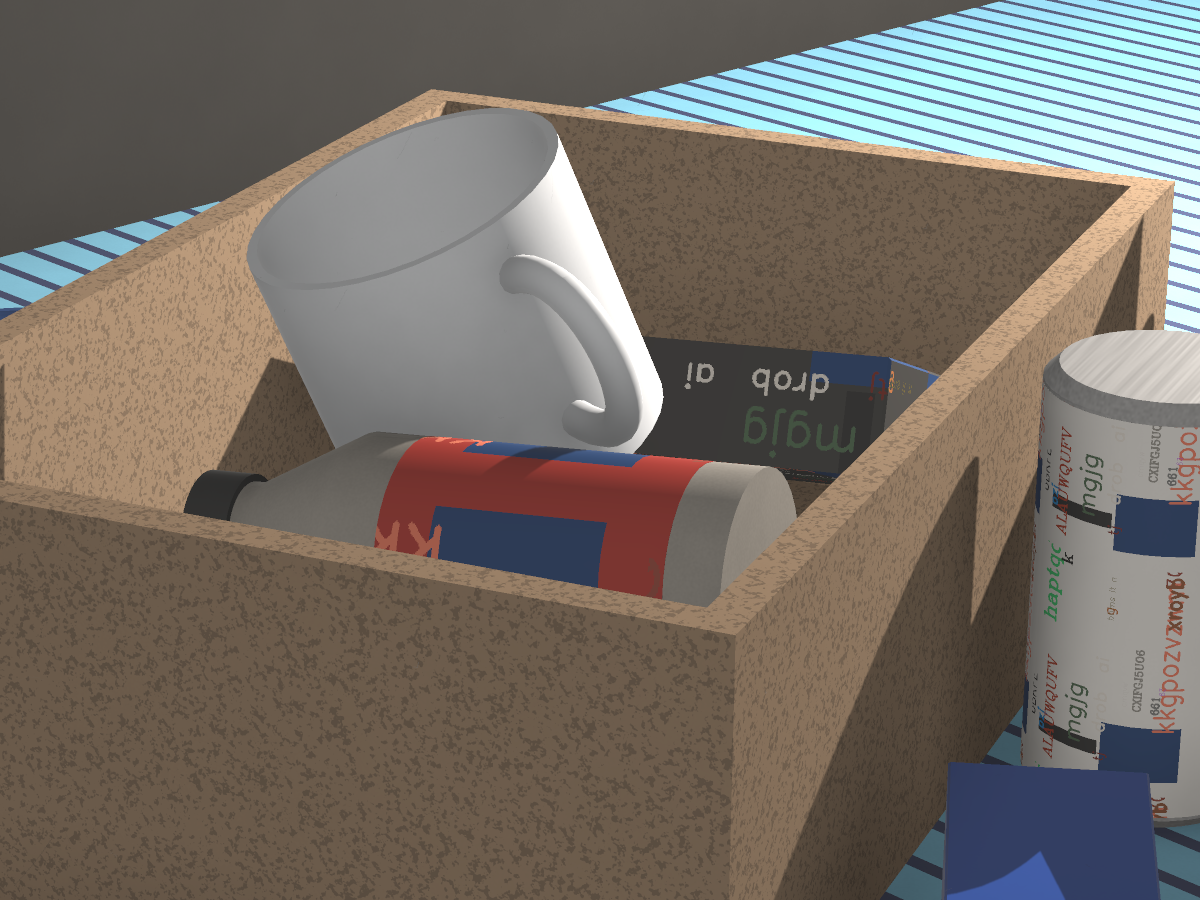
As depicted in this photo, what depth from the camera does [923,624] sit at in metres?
0.87

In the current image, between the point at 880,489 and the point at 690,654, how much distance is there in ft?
0.32

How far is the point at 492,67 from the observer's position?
1532mm

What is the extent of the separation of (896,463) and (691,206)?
0.992 ft

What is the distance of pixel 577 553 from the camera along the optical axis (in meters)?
0.83

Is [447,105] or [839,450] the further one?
[447,105]

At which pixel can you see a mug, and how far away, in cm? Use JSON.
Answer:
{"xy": [464, 305], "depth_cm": 87.2}

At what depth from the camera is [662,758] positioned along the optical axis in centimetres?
74.9

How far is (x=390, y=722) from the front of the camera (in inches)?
30.53

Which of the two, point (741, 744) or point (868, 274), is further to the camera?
point (868, 274)

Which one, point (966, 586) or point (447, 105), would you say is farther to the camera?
point (447, 105)

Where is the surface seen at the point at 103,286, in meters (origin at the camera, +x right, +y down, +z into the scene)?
(-0.140, -0.046, 0.950)

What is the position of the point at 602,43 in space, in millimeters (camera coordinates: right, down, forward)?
(1, -191, 1579)

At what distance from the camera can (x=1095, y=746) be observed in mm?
899

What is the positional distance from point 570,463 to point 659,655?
114 mm

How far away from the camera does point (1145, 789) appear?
0.84 metres

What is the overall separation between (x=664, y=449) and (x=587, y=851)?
0.26m

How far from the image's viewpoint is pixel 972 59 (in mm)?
1672
